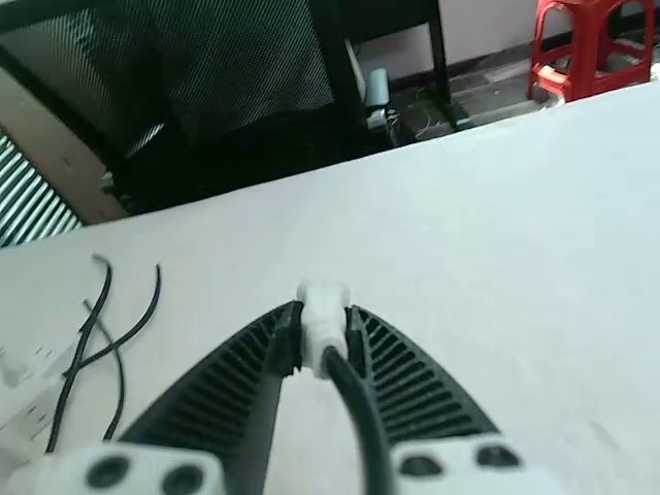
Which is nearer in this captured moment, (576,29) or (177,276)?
(177,276)

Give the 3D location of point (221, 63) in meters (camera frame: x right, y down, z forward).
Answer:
(-0.177, -0.272, 0.689)

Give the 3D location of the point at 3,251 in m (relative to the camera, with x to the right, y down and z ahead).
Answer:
(-0.363, 0.003, 0.501)

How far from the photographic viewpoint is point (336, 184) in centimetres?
44.2

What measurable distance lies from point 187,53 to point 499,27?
1.825 m

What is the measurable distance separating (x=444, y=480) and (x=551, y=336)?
8.95 inches

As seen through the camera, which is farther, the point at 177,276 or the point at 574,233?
the point at 177,276

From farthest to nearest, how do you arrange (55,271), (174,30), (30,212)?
(30,212) → (174,30) → (55,271)

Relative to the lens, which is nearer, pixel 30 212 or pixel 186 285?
pixel 186 285

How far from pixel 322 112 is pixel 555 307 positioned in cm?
55.6

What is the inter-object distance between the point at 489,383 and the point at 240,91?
60.9 cm

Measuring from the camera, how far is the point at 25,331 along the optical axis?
0.389m

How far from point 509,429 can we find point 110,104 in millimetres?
742

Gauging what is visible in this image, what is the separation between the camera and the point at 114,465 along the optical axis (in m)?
0.072

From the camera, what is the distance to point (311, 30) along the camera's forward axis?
0.658m

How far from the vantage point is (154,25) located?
646 mm

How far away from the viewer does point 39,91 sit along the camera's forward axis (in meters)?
0.687

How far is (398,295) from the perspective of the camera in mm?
320

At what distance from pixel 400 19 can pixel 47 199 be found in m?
1.322

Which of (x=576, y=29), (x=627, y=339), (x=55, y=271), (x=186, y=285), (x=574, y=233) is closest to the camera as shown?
(x=627, y=339)

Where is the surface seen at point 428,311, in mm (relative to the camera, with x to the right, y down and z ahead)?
(57, 42, 304)

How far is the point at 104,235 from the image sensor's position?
18.66 inches

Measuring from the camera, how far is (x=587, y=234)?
0.321 meters
